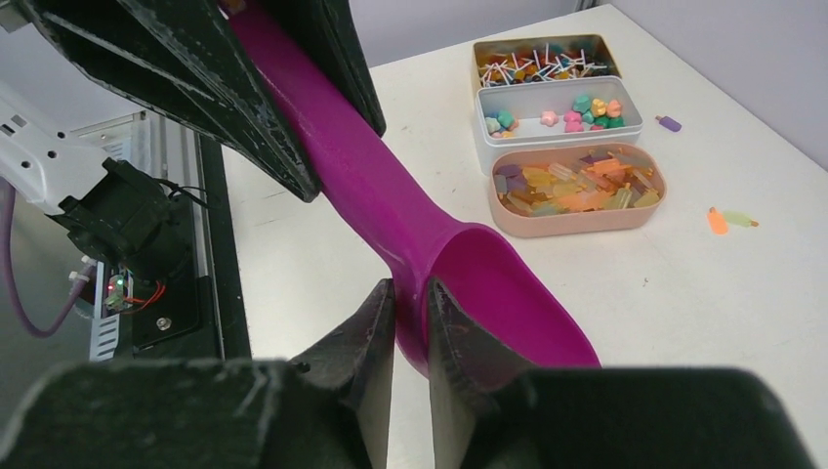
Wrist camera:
(1) Sighting down the gripper, is the magenta scoop seen at [430, 246] within 0.04 m of that line?
Solution: yes
